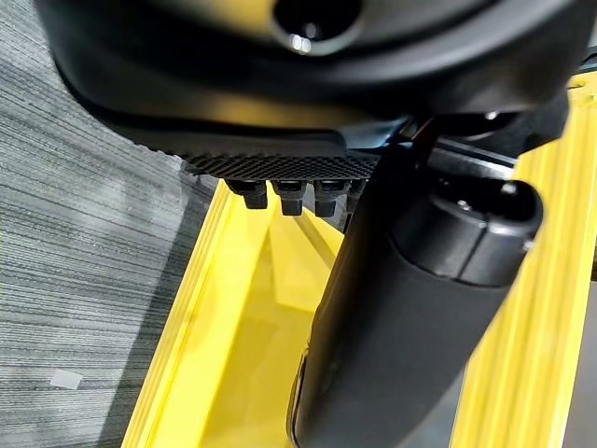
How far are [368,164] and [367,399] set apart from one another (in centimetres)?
6.6

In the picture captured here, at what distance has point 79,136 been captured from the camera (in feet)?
1.427

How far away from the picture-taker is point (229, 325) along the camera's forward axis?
1.416 feet

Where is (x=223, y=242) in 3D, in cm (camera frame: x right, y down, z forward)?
(-13.0, 1.3, 41.3)

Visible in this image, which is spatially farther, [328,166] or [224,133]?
[328,166]

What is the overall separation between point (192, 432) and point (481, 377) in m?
0.406

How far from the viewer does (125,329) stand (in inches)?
19.74

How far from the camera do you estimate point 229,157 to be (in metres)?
0.078

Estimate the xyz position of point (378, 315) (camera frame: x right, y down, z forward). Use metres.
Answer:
(0.015, 0.019, 0.064)

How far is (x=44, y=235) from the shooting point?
41.8 centimetres

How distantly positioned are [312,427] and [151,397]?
39.1cm

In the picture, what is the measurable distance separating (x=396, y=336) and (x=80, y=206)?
0.546 metres

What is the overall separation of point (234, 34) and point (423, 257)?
50 millimetres

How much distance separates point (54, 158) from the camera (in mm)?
418

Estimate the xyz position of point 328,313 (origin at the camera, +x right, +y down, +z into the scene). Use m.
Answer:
(0.005, 0.021, 0.075)

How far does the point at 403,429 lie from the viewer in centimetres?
8.3

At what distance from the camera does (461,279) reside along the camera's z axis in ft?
0.184

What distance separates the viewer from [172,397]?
37.9cm

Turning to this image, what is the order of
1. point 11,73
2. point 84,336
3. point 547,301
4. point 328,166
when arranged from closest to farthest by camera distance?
point 328,166
point 547,301
point 11,73
point 84,336

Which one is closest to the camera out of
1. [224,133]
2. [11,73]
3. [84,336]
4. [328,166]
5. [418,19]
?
[418,19]

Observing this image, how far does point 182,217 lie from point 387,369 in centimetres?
54.9

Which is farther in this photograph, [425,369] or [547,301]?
[547,301]

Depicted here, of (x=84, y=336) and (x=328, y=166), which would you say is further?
(x=84, y=336)
